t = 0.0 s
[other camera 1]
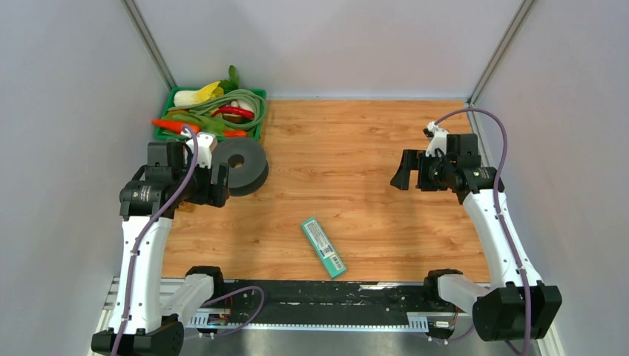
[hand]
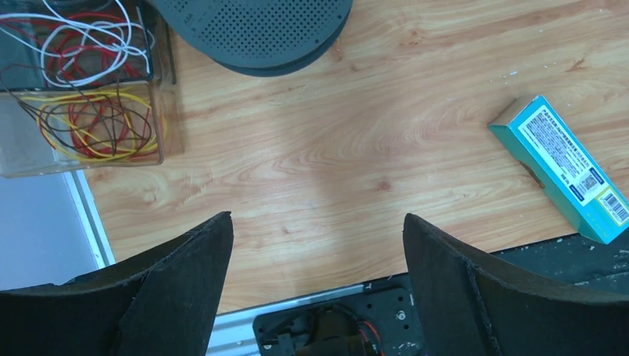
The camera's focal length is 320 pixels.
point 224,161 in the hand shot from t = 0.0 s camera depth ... 15.0 inches.
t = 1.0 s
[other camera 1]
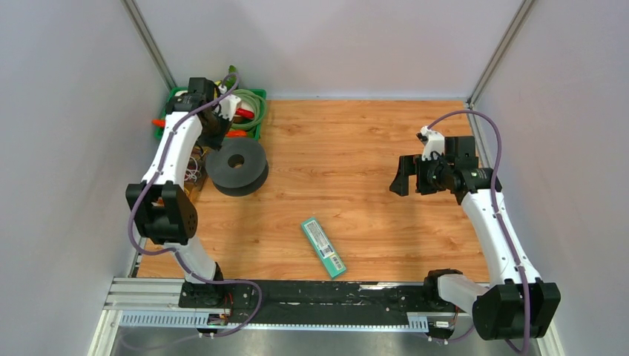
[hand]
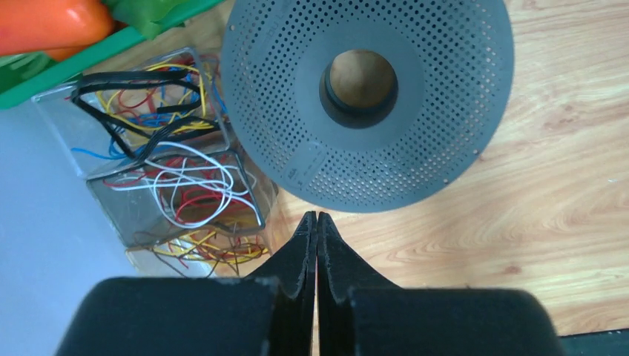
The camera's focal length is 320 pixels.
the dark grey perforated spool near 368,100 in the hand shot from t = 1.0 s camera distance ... 11.3 inches.
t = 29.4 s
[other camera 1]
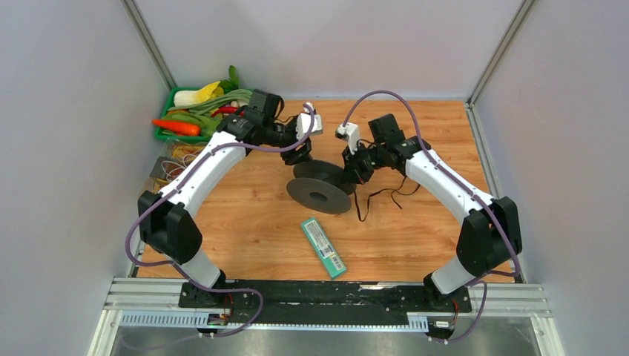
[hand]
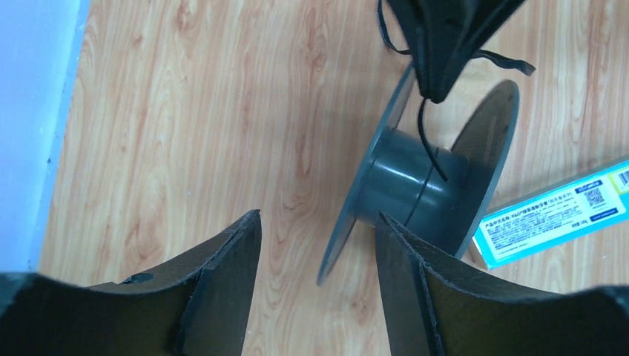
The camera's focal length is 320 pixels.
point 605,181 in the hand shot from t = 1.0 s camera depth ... 11.4 inches.
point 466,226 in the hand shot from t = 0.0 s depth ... 15.7 inches.
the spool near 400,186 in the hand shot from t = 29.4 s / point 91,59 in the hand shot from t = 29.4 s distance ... 18.4 inches.
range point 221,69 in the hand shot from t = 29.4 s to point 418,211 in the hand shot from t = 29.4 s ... 12.4 inches.
